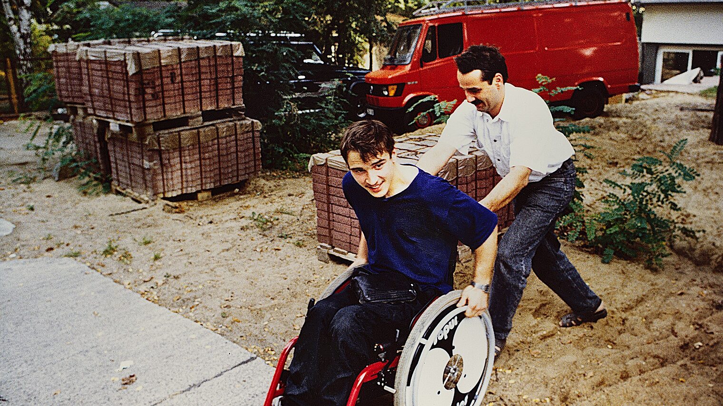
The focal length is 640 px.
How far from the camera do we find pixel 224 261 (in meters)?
5.84

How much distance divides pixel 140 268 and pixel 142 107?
2.12m

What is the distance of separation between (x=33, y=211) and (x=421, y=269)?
6217 mm

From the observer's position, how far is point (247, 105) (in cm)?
958

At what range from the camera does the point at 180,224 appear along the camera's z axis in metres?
6.96

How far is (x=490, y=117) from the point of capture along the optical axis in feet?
12.2

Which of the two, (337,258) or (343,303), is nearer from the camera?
(343,303)

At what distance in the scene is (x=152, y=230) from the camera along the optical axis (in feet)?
22.1

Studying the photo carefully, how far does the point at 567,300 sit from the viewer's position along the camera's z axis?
14.1 ft

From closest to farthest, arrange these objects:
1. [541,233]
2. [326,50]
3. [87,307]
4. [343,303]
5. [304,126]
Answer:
[343,303]
[541,233]
[87,307]
[304,126]
[326,50]

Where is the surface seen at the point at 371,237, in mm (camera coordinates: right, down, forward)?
(46, 161, 2992)

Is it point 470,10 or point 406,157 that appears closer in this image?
point 406,157

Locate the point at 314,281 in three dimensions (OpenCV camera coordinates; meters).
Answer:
(-0.39, 0.66, 5.31)

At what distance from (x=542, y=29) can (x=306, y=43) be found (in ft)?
14.5

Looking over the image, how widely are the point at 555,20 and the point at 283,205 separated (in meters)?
7.24

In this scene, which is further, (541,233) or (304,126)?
(304,126)

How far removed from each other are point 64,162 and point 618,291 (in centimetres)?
733

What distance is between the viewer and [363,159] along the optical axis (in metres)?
2.73

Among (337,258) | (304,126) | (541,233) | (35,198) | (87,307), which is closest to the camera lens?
(541,233)

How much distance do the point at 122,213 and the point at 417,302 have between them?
540 centimetres

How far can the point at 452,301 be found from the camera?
9.02ft

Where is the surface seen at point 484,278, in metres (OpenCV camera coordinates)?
(0.55, 0.34, 2.88)

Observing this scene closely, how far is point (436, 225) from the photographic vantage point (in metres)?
2.83
